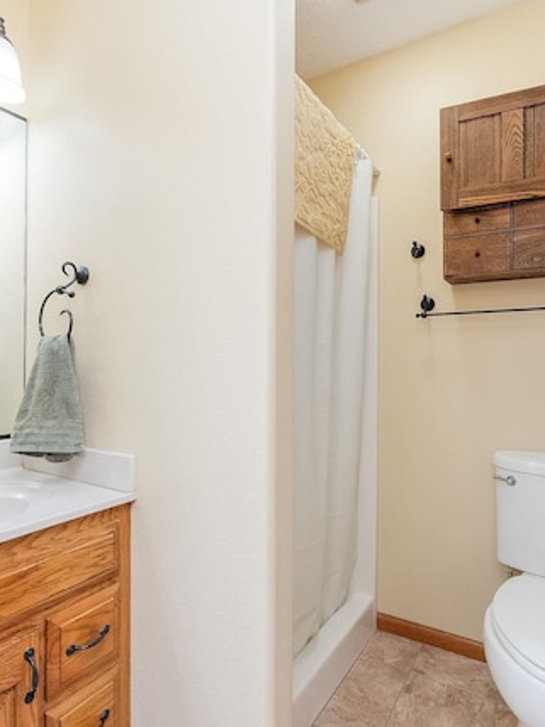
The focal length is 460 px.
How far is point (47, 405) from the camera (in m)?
1.280
